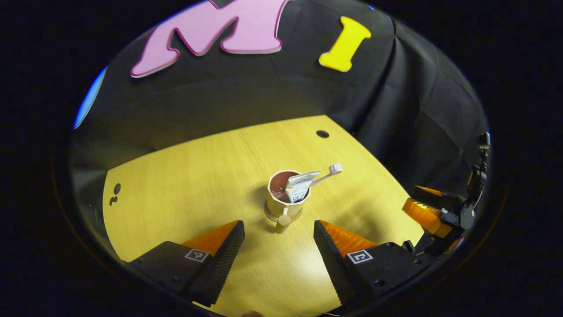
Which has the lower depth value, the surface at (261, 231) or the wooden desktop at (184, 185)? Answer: surface at (261, 231)
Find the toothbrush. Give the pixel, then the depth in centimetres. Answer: (337, 169), 18 centimeters
